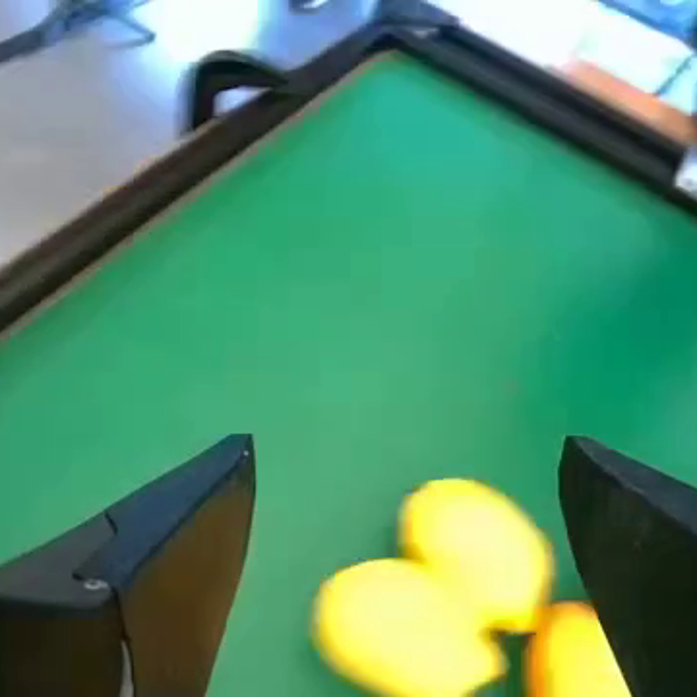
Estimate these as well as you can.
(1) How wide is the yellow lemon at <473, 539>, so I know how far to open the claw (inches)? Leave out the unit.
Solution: 1.8
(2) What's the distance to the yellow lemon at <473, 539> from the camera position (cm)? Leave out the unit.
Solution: 25.9
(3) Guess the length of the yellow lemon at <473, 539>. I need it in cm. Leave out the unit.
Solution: 6.9
